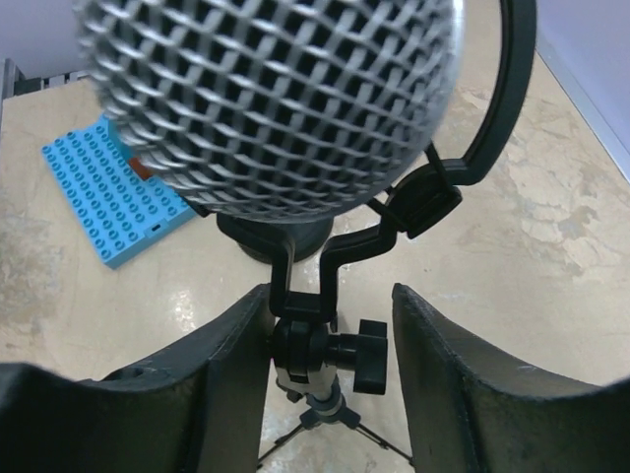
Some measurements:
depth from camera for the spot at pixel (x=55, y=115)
58.0cm
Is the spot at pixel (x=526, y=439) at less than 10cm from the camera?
yes
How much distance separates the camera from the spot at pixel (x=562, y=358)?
37.8cm
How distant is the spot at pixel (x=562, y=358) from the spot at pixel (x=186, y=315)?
36.4cm
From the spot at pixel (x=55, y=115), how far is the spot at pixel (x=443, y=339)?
64.1cm
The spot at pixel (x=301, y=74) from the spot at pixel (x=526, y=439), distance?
5.9cm
